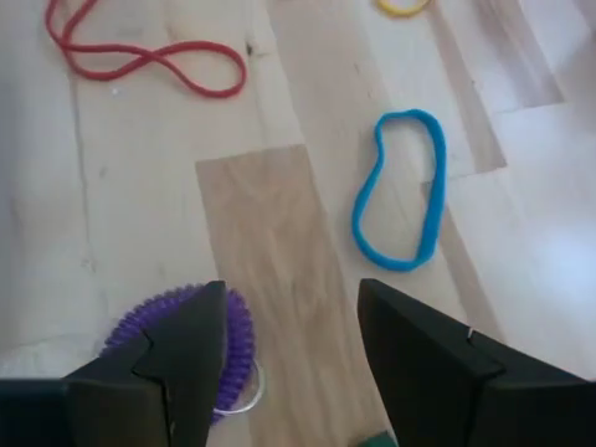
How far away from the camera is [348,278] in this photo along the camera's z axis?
0.513ft

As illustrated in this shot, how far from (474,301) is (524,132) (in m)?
0.085

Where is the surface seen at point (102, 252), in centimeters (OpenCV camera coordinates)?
(-7.1, 1.1, 14.1)

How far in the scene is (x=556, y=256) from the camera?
17.7cm

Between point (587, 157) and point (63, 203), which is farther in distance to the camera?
point (587, 157)

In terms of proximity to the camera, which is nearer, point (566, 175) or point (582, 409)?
point (582, 409)

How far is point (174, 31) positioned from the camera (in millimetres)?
173

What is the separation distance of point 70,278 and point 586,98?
24.3cm

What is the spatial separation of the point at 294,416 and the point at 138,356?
0.304ft

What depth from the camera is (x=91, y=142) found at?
15.1 centimetres

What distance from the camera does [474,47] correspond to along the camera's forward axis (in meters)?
0.202

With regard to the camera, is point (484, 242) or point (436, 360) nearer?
point (436, 360)

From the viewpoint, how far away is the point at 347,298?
0.505ft

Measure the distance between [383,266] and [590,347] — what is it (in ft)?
0.293

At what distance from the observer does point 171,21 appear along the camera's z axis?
17.4 centimetres

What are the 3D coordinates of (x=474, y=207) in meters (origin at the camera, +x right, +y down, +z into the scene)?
(0.074, -0.006, 0.176)

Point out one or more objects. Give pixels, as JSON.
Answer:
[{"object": "purple coiled band", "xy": [232, 342]}]

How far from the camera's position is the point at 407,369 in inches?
3.18
